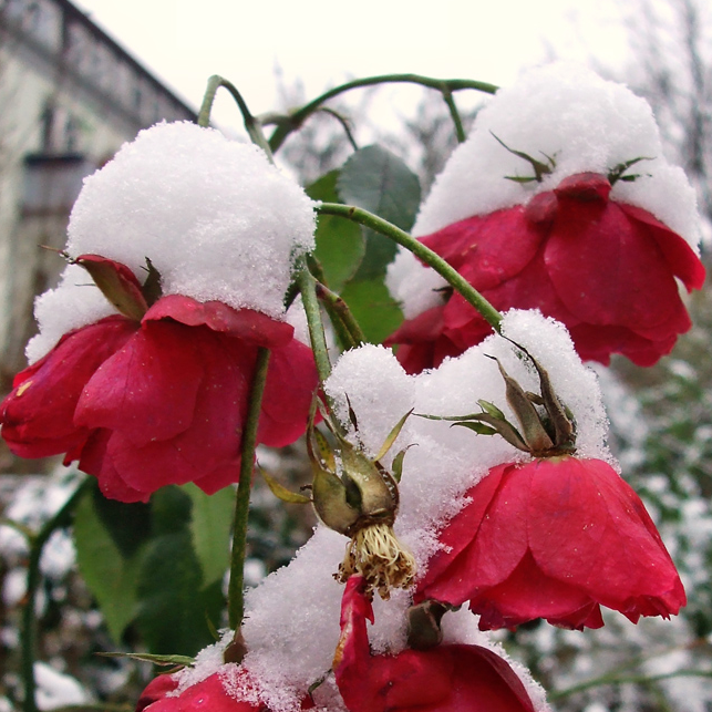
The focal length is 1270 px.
Question: the green leaf near (175,581) or the drooping rose bloom near (160,393) nearer to camera
Use a full sentence.
Answer: Looking at the green leaf near (175,581) and the drooping rose bloom near (160,393), what sits nearer the lens is the drooping rose bloom.

Question: What's the grasp width for the green leaf near (175,581)? Use a full sentence.
Answer: The real width of the green leaf near (175,581) is roughly 21 mm.

Question: Tell me how far into the scene the rose stalk cluster sits, measured from the camera. Use a full sentence.
Answer: The distance from the camera to the rose stalk cluster is 223 mm.

Question: Kindly provide the distance between the rose stalk cluster near (401,527) and the green leaf near (175,581). Use a full sentence.
Answer: The 3D distance between the rose stalk cluster near (401,527) and the green leaf near (175,581) comes to 127 mm.

